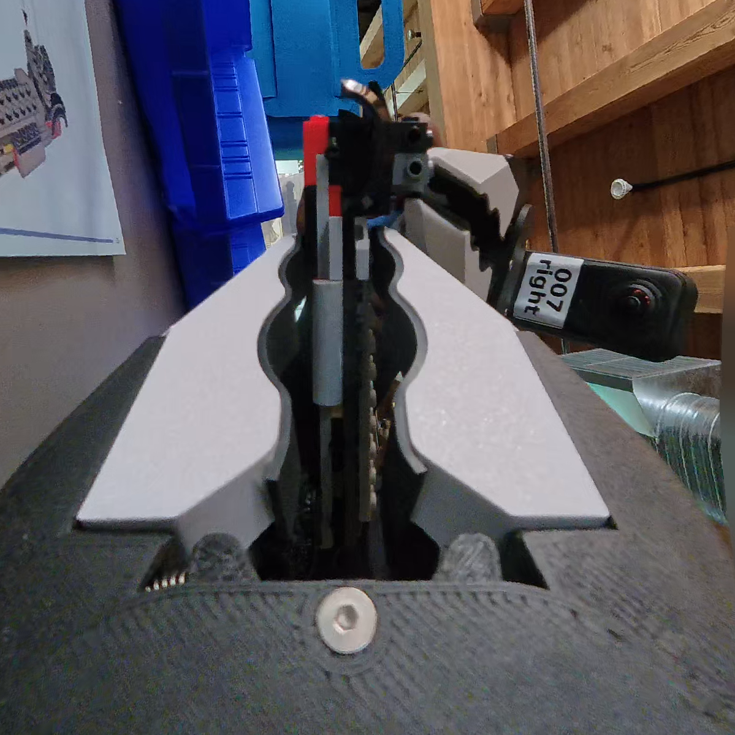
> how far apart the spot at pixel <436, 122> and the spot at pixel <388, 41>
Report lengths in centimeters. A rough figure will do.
391 cm
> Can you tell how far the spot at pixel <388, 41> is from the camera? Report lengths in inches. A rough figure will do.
25 in
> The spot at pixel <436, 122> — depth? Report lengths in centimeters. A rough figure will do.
408 cm
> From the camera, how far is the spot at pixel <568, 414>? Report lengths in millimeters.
82 mm
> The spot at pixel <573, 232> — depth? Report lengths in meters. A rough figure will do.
3.76 m
